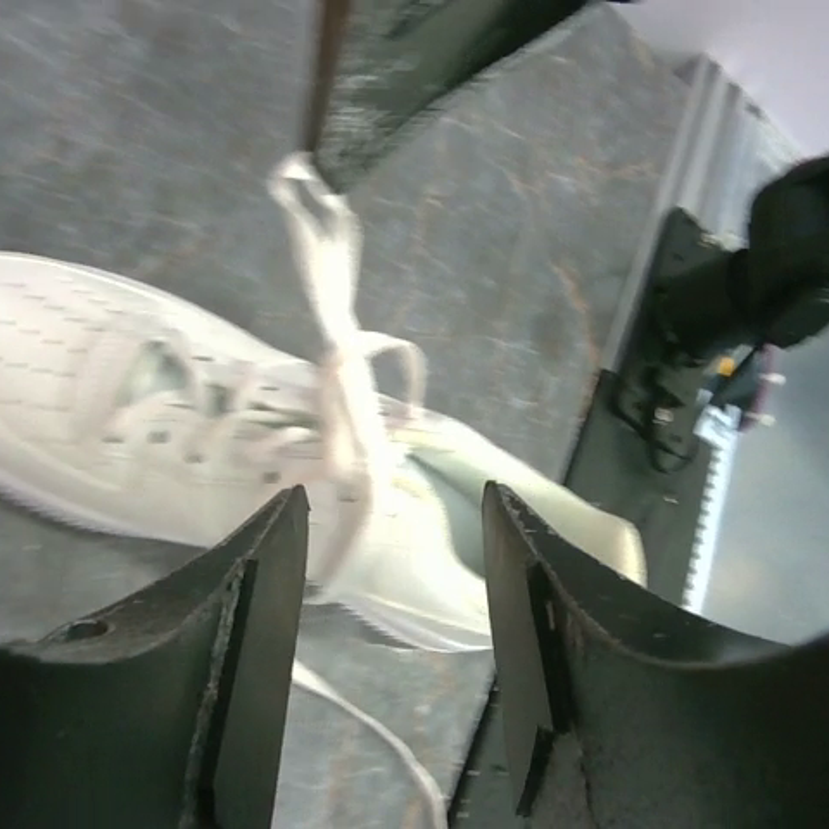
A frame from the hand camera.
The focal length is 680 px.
The approach-axis offset between the TCP and the shoe at pixel (75, 389) is 6.5 cm.
Lining my fingers up with the shoe at pixel (75, 389) takes a sideways move of 10.4 cm left.
